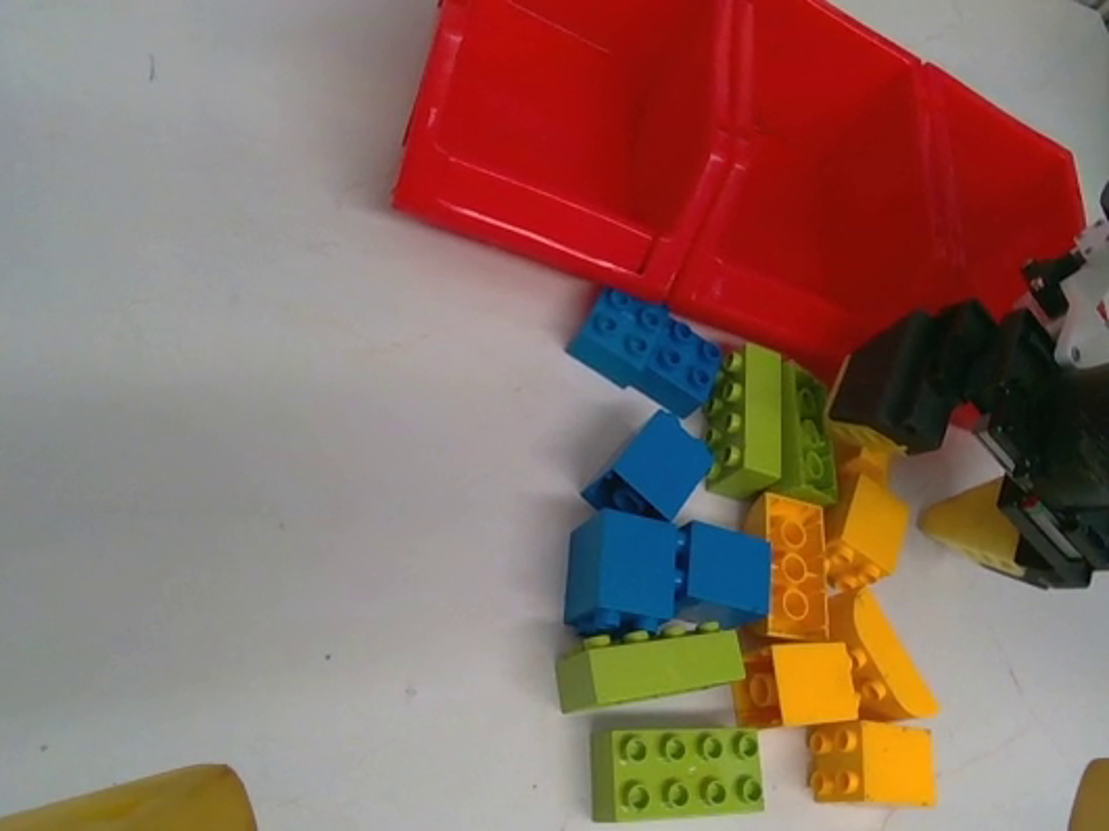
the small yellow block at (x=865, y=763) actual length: 4.9 centimeters
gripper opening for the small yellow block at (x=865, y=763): 3.0 centimeters
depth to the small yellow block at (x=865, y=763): 32.6 centimeters
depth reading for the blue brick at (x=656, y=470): 32.4 centimeters
